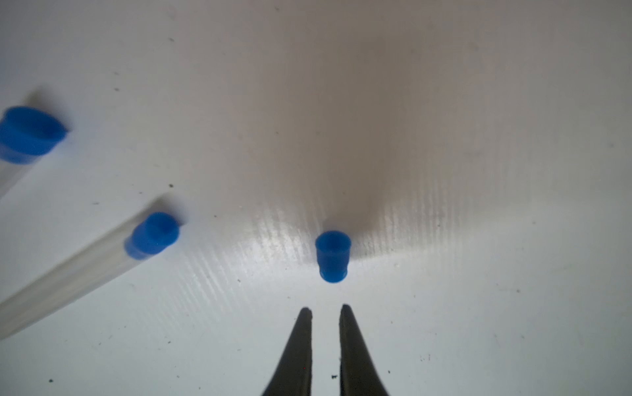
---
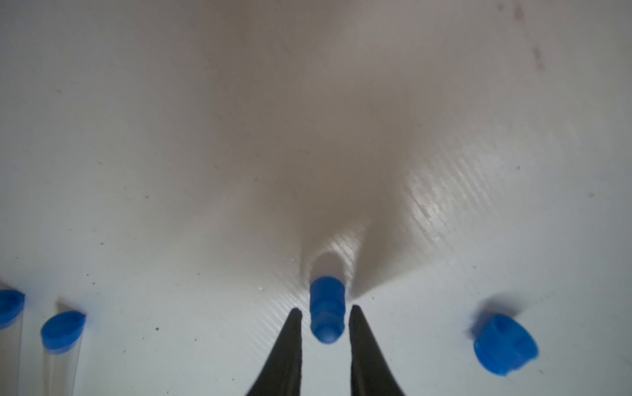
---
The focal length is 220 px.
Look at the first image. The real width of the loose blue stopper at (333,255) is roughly 0.017 meters.
